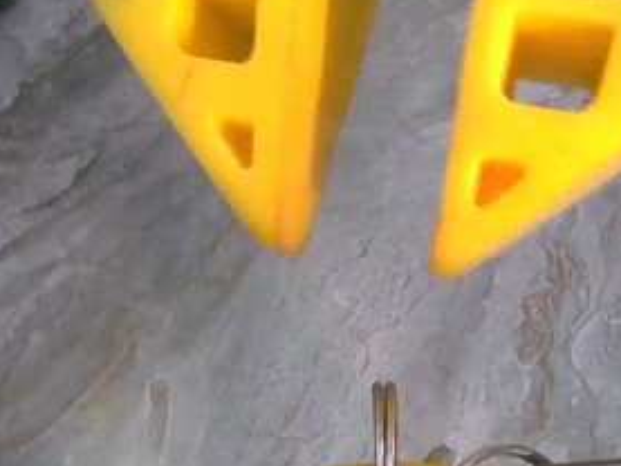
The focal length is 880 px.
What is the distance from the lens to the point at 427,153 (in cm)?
34.7

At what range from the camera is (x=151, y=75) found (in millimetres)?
104

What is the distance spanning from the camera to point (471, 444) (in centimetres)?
26.0

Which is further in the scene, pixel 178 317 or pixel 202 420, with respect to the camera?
pixel 178 317

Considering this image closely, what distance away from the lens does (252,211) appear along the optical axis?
0.347 feet

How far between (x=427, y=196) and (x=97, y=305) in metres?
0.125

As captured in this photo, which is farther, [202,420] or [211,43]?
[202,420]

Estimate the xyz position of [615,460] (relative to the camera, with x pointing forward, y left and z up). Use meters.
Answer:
(0.248, -0.087, -0.065)

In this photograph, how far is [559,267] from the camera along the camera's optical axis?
0.300 metres

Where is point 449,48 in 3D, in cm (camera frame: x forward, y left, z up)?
(39.3, -6.3, 8.4)

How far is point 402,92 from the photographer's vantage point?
37.5cm

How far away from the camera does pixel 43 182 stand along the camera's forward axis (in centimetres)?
36.0

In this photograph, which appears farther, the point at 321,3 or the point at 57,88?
the point at 57,88

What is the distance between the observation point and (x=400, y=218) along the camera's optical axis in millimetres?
325

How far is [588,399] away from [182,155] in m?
0.187

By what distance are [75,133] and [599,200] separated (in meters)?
0.218

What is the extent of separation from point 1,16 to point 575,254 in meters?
0.314
